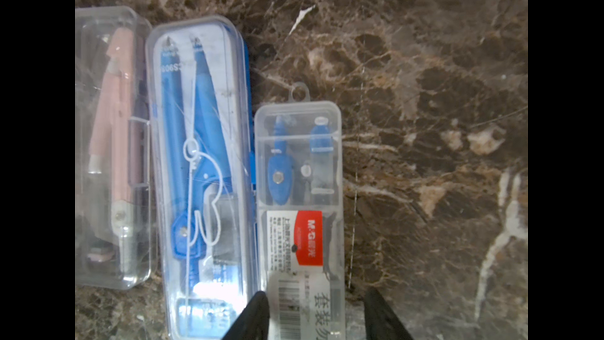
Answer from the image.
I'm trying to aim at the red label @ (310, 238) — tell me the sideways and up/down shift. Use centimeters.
Left: 0.3 centimeters and up: 2.4 centimeters.
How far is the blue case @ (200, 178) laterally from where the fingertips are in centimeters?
Left: 5.8 centimeters.
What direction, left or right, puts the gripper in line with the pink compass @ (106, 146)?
Left.
